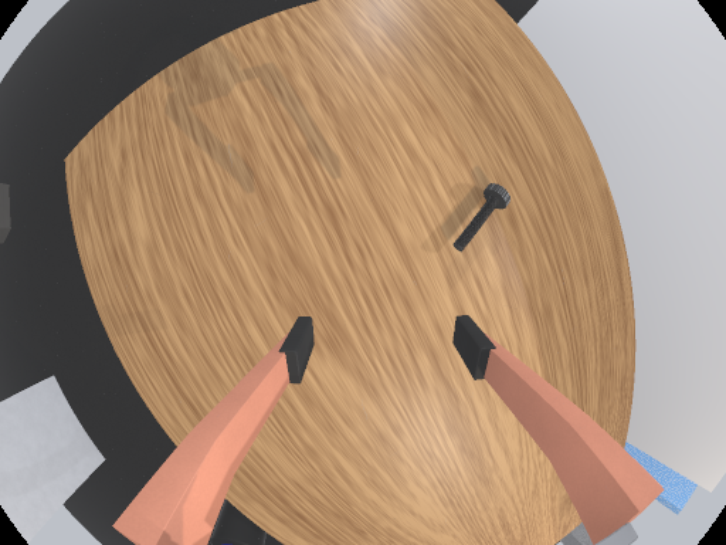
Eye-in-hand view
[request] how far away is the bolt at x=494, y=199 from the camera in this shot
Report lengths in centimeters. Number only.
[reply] 24.1
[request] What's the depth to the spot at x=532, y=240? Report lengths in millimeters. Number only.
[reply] 270
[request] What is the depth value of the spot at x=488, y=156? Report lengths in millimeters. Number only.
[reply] 258
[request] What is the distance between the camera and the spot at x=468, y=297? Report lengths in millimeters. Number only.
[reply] 263
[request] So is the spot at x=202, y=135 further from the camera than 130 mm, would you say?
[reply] yes
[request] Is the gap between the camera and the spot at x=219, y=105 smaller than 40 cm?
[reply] yes
